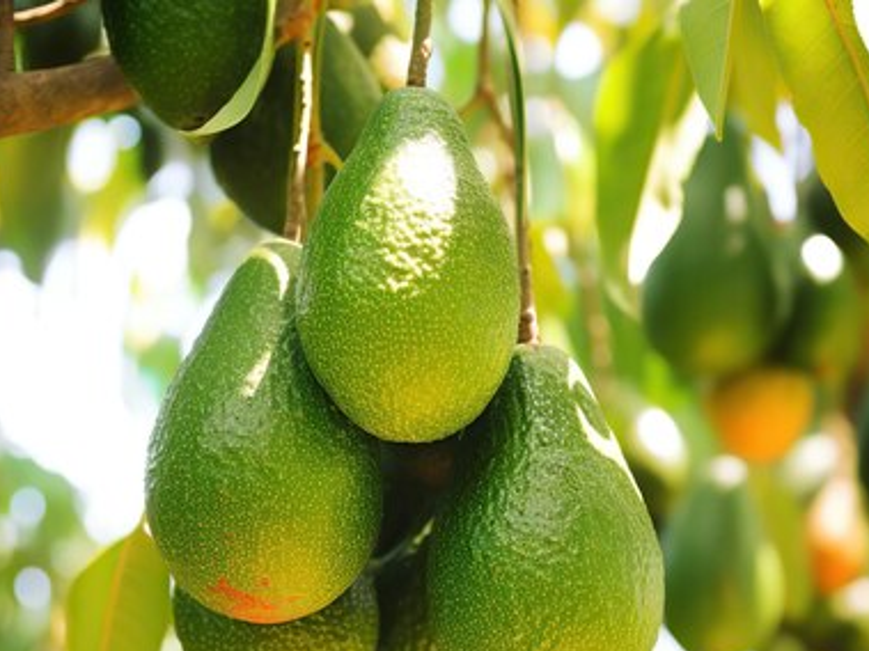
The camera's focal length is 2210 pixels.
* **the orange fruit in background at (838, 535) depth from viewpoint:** 1435 mm
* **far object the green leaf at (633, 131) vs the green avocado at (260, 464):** The green leaf
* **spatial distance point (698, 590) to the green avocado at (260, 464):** 455 mm
